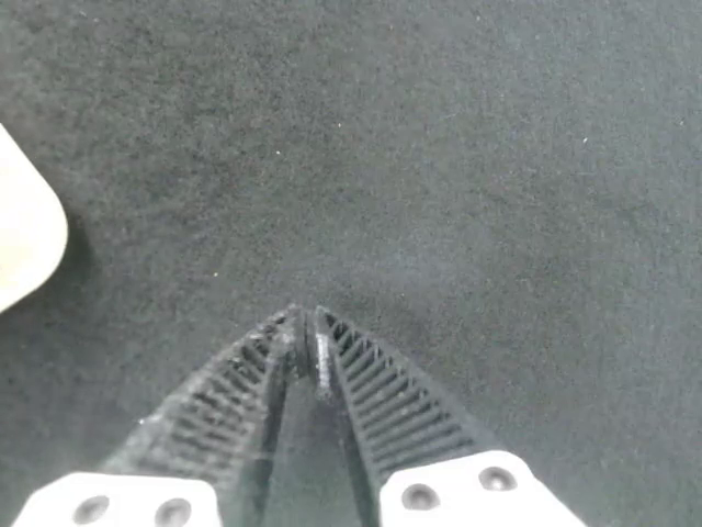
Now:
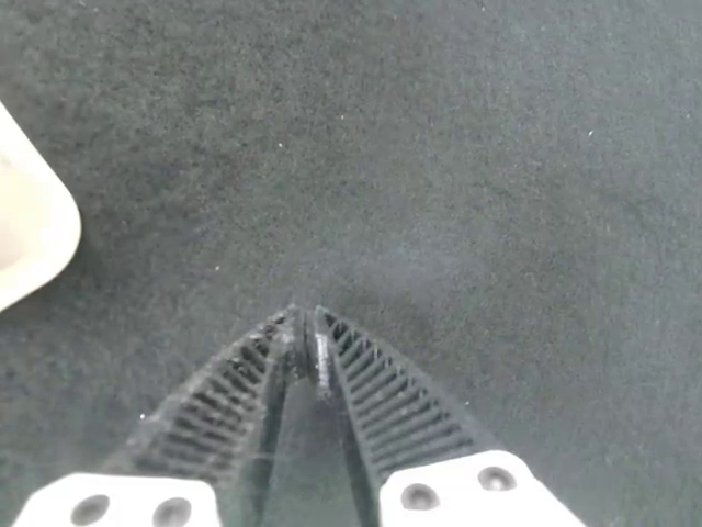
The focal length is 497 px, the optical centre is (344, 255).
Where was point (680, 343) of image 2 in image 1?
[674, 347]
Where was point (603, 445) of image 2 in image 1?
[599, 449]
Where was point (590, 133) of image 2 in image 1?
[585, 140]
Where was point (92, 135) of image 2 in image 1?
[92, 143]
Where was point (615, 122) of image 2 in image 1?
[609, 129]
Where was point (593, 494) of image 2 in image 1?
[589, 498]
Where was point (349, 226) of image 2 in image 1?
[346, 233]
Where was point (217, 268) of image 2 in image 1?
[216, 274]
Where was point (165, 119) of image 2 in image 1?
[164, 127]
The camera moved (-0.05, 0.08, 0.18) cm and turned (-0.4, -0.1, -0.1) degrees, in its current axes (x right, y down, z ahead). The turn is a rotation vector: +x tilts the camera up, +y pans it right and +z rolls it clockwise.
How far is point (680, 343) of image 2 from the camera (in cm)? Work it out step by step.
Match in image 1: (674, 347)
Lens distortion: small
Corrected for the turn = (674, 347) rotated by (0.4, 0.1, 0.1) degrees = (675, 344)
Parallax in x = 675 - 680 = -5 px, too small to triangulate
Depth ~ 17.8 cm
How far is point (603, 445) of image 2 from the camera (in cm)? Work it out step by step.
Match in image 1: (599, 449)
Lens distortion: small
Corrected for the turn = (599, 449) rotated by (0.4, 0.1, 0.1) degrees = (599, 446)
Parallax in x = 599 - 603 = -4 px, too small to triangulate
Depth ~ 16.6 cm
